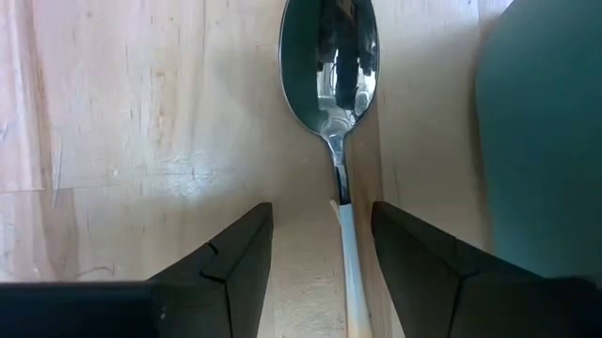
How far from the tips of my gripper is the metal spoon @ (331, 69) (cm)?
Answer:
About 5.1 centimeters.
